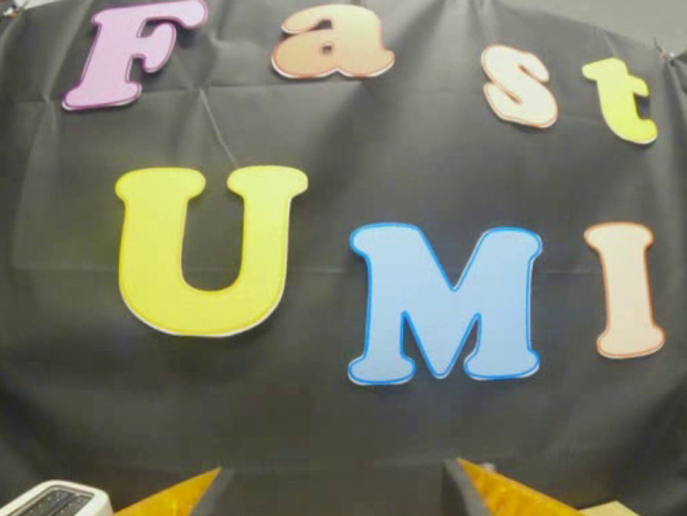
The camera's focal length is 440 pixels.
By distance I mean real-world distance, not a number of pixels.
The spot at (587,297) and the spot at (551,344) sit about 5.3 inches from each other.
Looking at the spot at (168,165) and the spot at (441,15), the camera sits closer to the spot at (168,165).
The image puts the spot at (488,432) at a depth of 28.2 inches.
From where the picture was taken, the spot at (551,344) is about 29.3 inches away.
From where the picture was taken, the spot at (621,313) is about 30.0 inches away.
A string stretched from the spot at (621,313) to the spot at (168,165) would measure 37.3 inches.
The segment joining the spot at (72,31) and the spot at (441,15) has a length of 33.2 inches.
